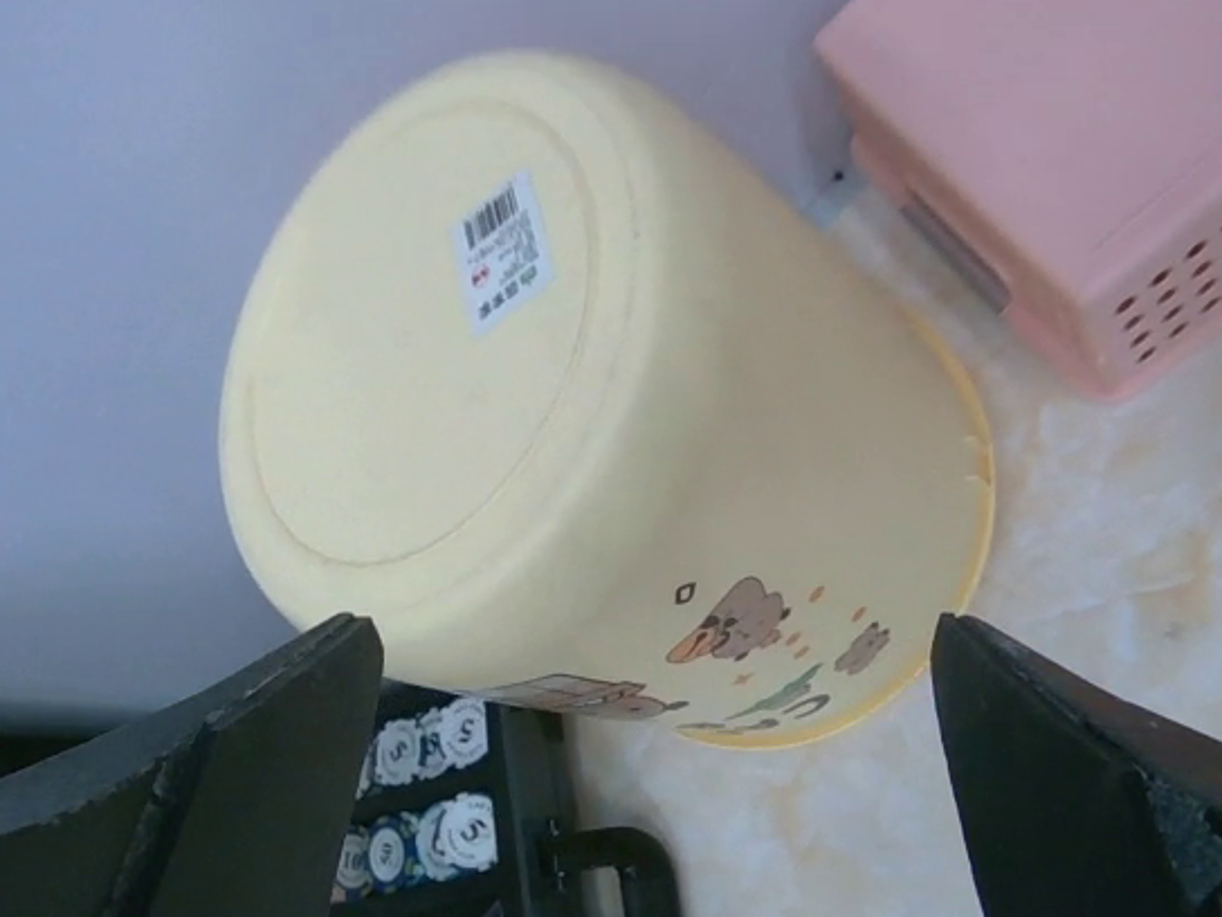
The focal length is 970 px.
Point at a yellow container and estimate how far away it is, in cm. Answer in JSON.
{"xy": [605, 448], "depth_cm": 24.8}
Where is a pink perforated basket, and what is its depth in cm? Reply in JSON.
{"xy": [1135, 133], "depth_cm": 35.0}
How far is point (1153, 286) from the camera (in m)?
0.357
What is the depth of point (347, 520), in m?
0.292
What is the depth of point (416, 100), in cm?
31.7
